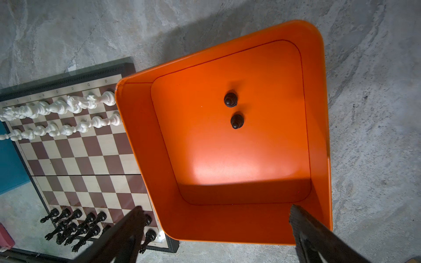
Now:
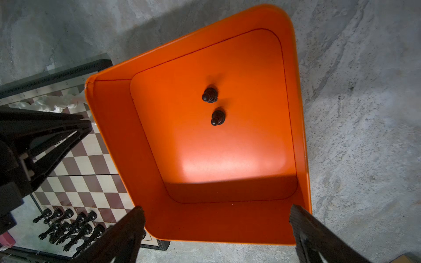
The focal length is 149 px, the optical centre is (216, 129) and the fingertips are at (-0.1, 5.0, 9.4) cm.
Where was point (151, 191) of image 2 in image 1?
[167, 192]
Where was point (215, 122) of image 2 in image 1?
[236, 125]
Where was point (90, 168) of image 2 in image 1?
[104, 168]
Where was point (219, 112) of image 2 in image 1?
[238, 117]
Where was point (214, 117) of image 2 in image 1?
[234, 121]
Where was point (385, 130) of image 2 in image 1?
[397, 137]
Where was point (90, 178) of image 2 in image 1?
[103, 178]
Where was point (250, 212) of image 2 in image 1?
[265, 214]
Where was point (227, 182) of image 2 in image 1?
[241, 184]
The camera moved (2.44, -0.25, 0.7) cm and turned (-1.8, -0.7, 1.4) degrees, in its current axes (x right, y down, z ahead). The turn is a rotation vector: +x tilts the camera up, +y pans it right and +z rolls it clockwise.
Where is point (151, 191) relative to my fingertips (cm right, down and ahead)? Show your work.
Same point in image 1: (167, 192)
Lens distortion: small
Corrected for the turn = (167, 192) rotated by (1.8, 0.7, -1.4) degrees = (171, 187)
Shift in x = 171 - 151 = 20 px
Pixels from centre = 171 - 216 = -45 px
Depth = (focal length × move right - pixels from centre × move ahead) / shift = (149 × 2.44 - (-45) × 0.7) / 20 = (363.56 - (-31.5)) / 20 = 395.06 / 20 = 19.8 cm
Right of the camera ≈ -8.7 cm
Down from the camera ≈ 7.8 cm
Offset = (right, down, depth) - fingertips = (-8.7, 7.8, 19.8) - (-0.1, 5.0, 9.4) = (-8.6, 2.8, 10.4) cm
Between the fingers? no
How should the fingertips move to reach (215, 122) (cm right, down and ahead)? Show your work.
Same point in image 1: (236, 125)
Lens distortion: small
Corrected for the turn = (236, 125) rotated by (1.8, 0.7, -1.4) degrees = (238, 120)
Shift in x = 238 - 215 = 23 px
Pixels from centre = 238 - 216 = 22 px
Depth = (focal length × move right - pixels from centre × move ahead) / shift = (149 × 2.44 - 22 × 0.7) / 23 = (363.56 - 15.4) / 23 = 348.16 / 23 = 15.1 cm
Right of the camera = (x - centre x) × depth / focal length = (215 - 216) × 15.1 / 149 = -0.1 cm
Down from the camera = (y - centre y) × depth / focal length = (122 - 129) × 15.1 / 149 = -0.7 cm
Offset = (right, down, depth) - fingertips = (-0.1, -0.7, 15.1) - (-0.1, 5.0, 9.4) = (0.0, -5.7, 5.7) cm
Between the fingers? no
